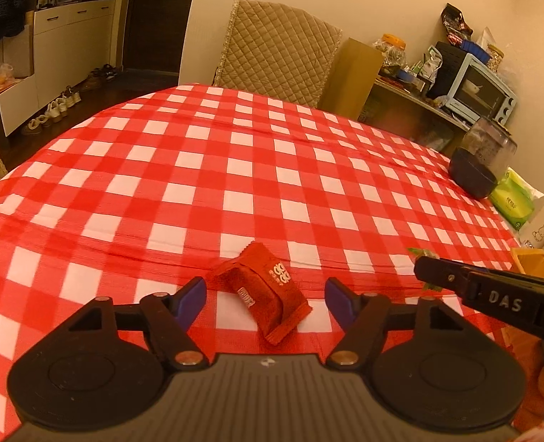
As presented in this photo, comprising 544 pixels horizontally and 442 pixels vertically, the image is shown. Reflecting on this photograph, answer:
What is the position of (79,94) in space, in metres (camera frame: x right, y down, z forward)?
(-1.643, -1.075, 1.641)

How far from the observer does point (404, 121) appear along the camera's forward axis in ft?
4.06

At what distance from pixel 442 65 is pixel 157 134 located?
127.5 cm

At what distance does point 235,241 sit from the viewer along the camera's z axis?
0.21m

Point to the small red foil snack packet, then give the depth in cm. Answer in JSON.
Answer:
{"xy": [263, 294], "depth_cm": 16.1}

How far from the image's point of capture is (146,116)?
30.5cm

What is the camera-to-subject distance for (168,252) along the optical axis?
18.3 cm

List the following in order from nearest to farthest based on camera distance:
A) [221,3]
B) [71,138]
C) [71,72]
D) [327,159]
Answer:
[71,138] < [327,159] < [221,3] < [71,72]

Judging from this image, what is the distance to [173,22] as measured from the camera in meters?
1.99

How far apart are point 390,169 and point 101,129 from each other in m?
0.41

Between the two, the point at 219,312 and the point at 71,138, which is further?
the point at 71,138

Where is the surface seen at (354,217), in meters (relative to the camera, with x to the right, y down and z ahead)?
(0.088, -0.004, 0.275)

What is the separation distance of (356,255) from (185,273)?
0.494 feet

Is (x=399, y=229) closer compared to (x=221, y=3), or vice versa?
(x=399, y=229)

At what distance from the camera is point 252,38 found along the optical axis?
808mm

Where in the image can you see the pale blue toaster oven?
[482, 89]

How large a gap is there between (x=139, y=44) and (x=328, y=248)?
3067 mm

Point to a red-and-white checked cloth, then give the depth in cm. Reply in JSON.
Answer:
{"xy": [238, 162], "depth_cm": 28.5}

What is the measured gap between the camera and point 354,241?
0.811ft

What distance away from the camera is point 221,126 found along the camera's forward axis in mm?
329
